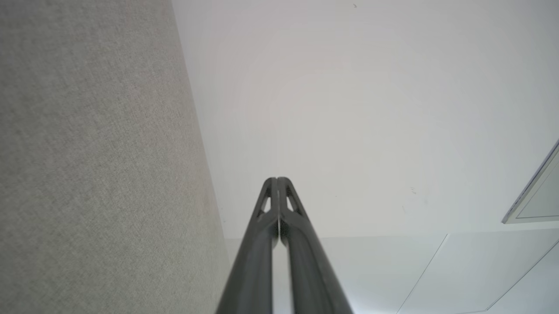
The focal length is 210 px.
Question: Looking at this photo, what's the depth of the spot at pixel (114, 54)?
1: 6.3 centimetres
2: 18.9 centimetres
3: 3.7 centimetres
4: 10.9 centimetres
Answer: 2: 18.9 centimetres

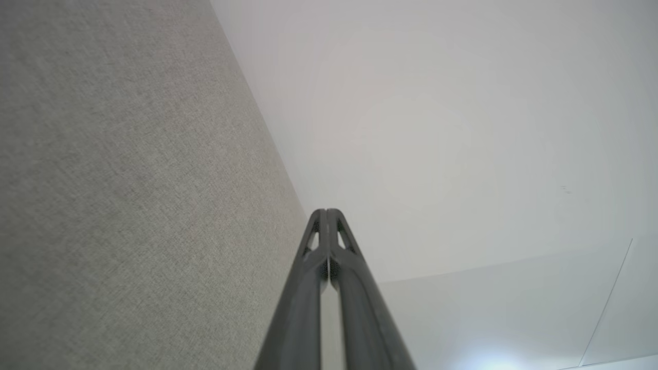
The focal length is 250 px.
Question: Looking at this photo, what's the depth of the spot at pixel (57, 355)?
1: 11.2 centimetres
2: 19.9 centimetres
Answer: 1: 11.2 centimetres

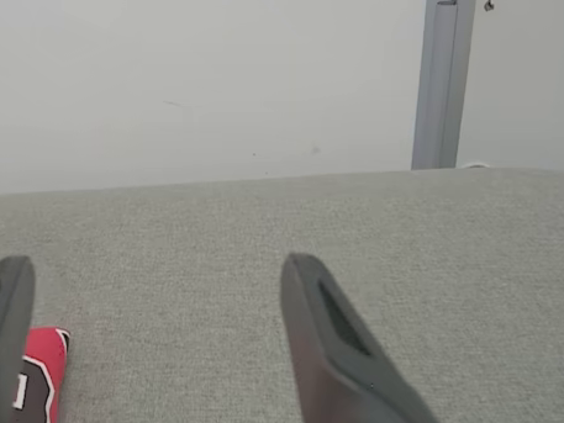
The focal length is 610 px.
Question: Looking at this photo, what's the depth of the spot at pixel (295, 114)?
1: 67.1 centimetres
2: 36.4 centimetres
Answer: 1: 67.1 centimetres

